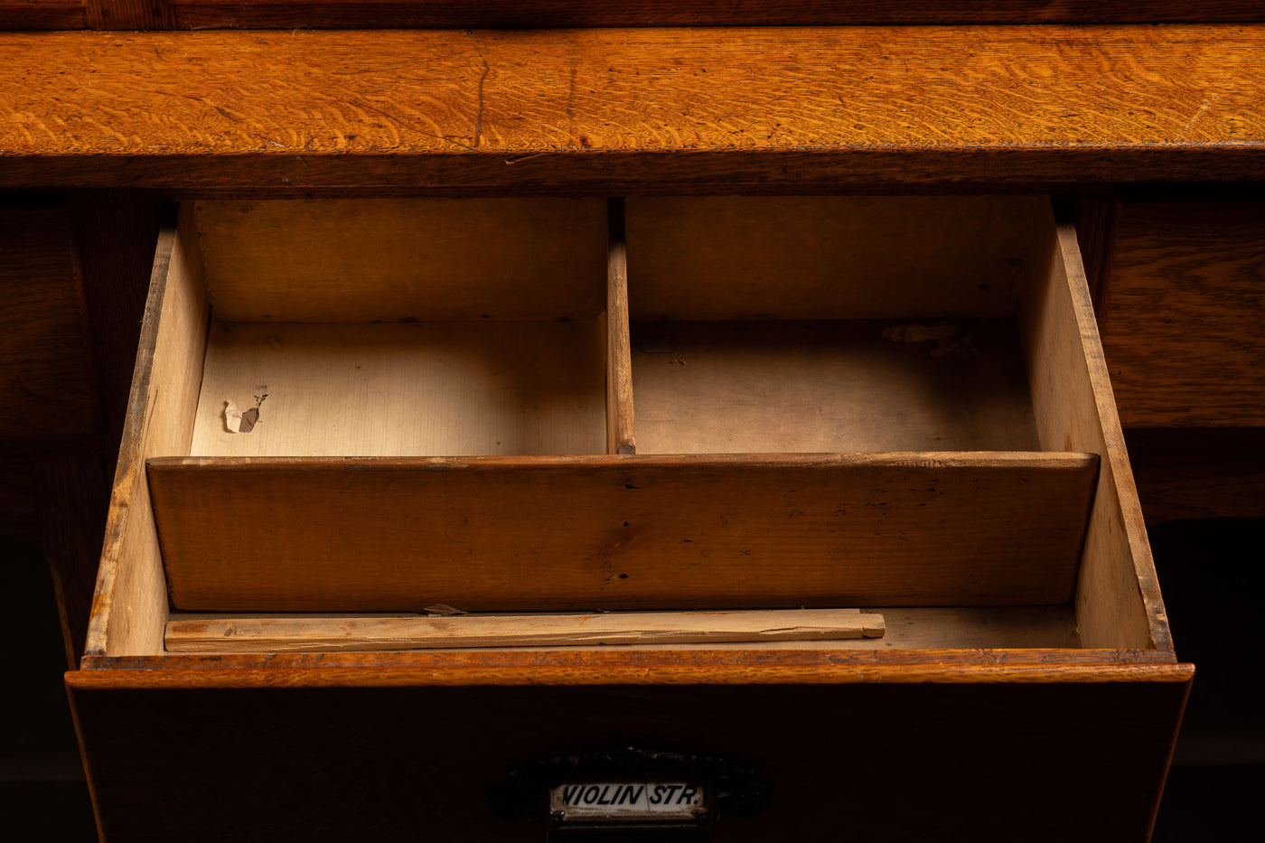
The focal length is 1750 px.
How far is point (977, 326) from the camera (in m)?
0.861
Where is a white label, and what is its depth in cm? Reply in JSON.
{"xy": [628, 800], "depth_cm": 63.2}
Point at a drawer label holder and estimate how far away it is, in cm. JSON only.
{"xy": [629, 795], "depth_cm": 63.2}
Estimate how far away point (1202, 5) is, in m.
0.817
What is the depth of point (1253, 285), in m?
0.770
